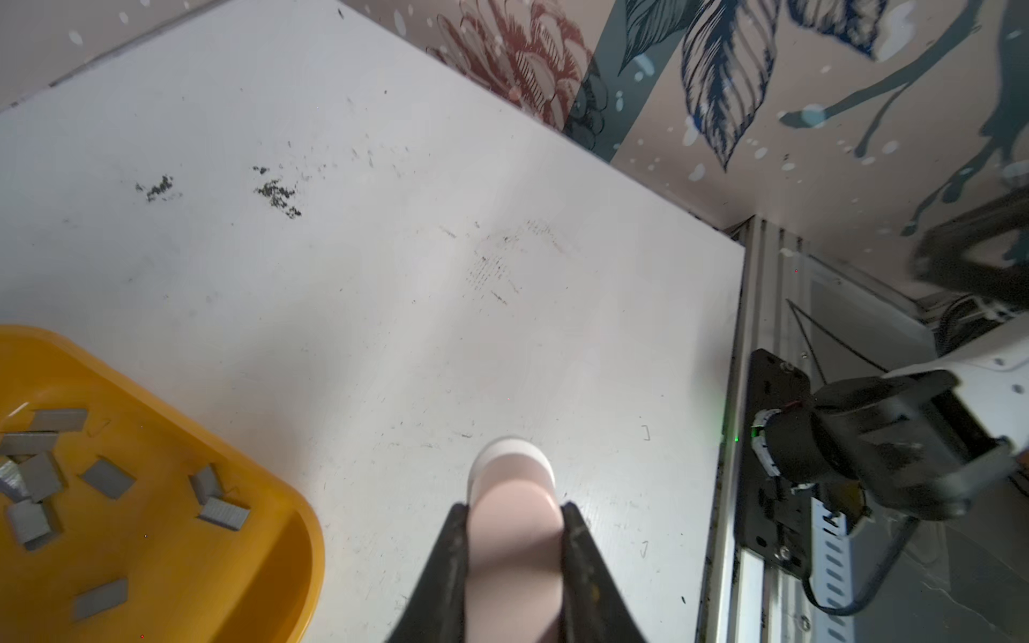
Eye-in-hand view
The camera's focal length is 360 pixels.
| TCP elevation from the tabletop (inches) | 8.1 |
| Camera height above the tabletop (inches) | 12.2 |
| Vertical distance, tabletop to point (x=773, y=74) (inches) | 5.8 |
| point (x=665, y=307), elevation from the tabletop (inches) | 0.0 |
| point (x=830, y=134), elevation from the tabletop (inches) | 4.9 |
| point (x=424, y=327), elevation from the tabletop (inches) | 0.0 |
